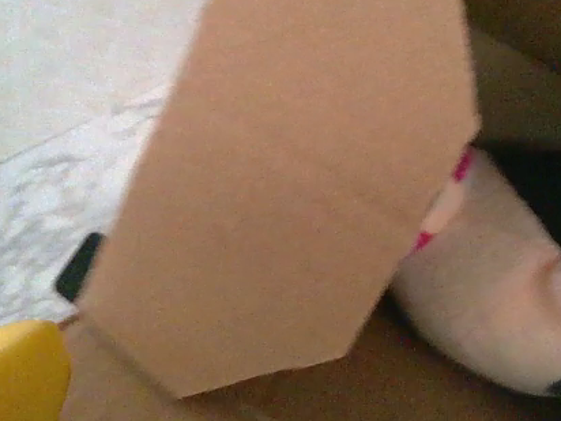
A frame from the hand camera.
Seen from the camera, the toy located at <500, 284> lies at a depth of 18 cm.
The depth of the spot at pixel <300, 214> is 11 cm.
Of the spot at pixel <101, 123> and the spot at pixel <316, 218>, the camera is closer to the spot at pixel <316, 218>.
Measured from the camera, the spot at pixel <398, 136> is 10 cm away.
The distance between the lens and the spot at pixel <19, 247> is 62 cm.
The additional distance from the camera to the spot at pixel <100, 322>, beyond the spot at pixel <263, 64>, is 3 cm.
